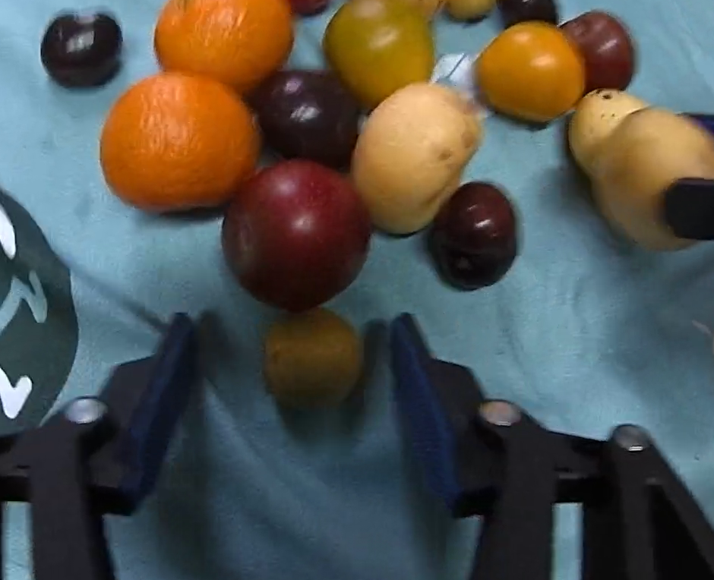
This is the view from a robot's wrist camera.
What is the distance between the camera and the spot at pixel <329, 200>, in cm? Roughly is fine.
Roughly 11 centimetres.
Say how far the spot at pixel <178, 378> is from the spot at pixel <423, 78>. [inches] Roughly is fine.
Best guess: 5 inches.
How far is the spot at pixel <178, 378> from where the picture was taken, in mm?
Looks like 97 millimetres.
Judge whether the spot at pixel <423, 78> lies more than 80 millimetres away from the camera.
Yes
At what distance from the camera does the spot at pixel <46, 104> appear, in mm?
Its depth is about 128 millimetres.
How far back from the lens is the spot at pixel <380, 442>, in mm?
132 millimetres or so.
